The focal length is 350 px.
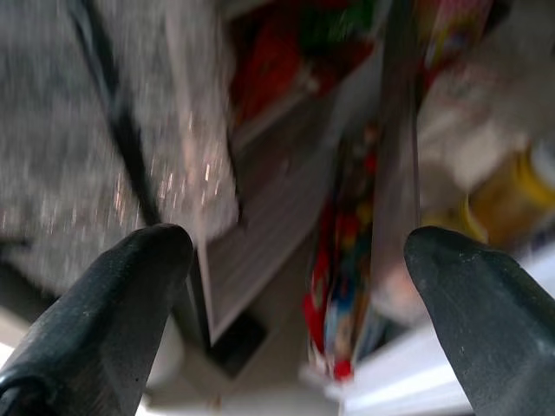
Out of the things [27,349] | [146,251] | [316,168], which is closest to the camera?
[27,349]

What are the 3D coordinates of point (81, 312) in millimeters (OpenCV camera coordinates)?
(-34, 19, 60)

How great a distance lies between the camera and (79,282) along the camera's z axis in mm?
66

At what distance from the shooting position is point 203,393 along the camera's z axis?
2.662 ft

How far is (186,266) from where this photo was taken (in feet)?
0.342

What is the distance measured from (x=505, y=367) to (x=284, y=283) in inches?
33.43

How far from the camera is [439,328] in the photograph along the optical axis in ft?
0.287

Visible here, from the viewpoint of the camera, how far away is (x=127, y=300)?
6.5 centimetres

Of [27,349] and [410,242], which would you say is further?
[410,242]

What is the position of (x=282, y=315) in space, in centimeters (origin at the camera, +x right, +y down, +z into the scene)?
(1.1, 27.6, 87.1)

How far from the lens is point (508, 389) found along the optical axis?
64 millimetres

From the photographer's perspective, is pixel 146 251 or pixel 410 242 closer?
pixel 146 251

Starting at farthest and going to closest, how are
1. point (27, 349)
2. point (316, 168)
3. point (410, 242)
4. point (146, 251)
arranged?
point (316, 168)
point (410, 242)
point (146, 251)
point (27, 349)

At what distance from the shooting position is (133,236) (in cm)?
8.4

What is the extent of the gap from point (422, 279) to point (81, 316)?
8.0 cm

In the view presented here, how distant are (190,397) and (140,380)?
85.9 centimetres

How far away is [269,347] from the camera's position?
0.845 meters

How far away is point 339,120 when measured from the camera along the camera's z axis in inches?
34.18

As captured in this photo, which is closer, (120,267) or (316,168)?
(120,267)

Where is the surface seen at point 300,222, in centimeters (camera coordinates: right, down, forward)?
(5.7, 4.6, 88.4)

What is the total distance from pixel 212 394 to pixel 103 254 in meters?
0.861

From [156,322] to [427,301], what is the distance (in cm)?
6.9
